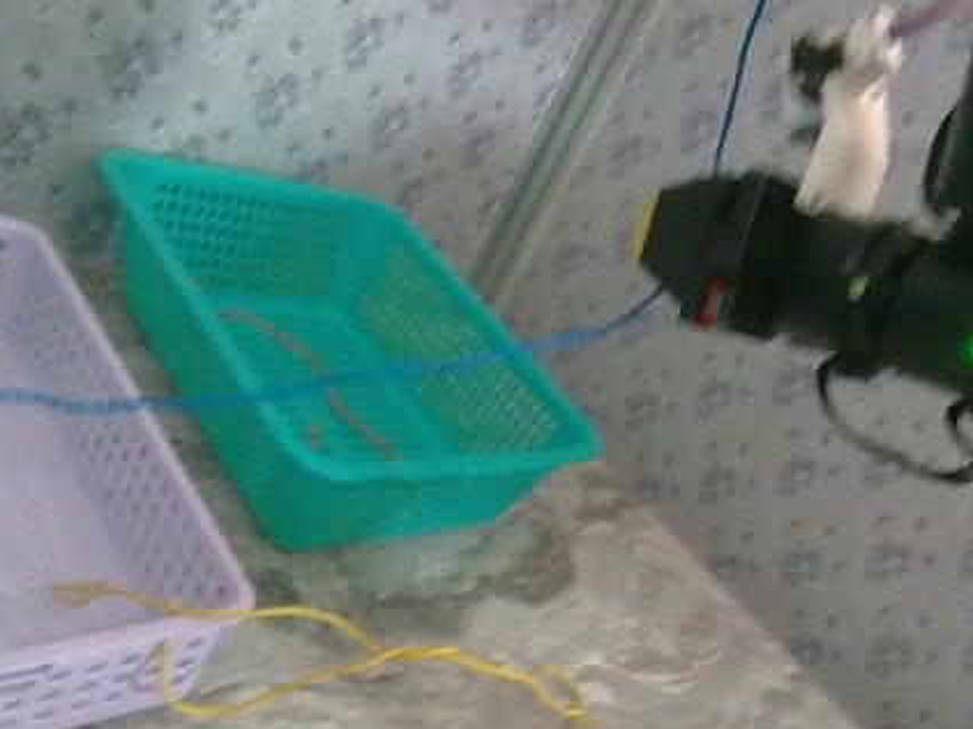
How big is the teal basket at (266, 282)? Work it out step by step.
True span: about 33.6 cm
Edges: (244, 171), (457, 528)
Span in the image = sqrt((457 - 244)^2 + (528 - 171)^2) = 416 px
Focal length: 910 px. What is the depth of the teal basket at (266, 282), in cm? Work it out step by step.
Distance = focal length * true span / span in the image = 910 * 33.6 / 416 = 73.5 cm
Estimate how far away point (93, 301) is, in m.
0.675
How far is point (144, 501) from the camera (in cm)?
48.9
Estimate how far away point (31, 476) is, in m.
0.519
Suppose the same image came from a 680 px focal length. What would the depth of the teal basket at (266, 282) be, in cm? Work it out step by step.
Distance = focal length * true span / span in the image = 680 * 33.6 / 416 = 54.9 cm
